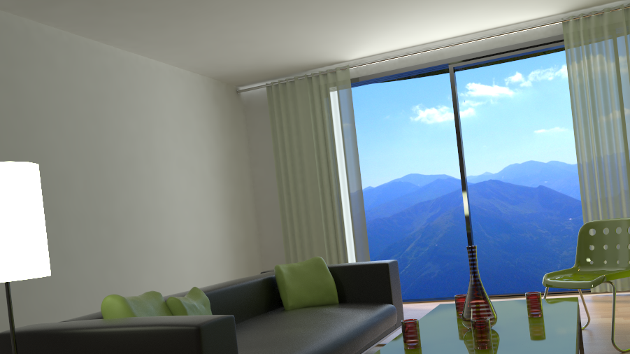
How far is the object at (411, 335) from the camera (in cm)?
271.6
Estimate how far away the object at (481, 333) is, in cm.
255.7
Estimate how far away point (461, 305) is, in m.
3.31
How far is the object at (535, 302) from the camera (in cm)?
314.3
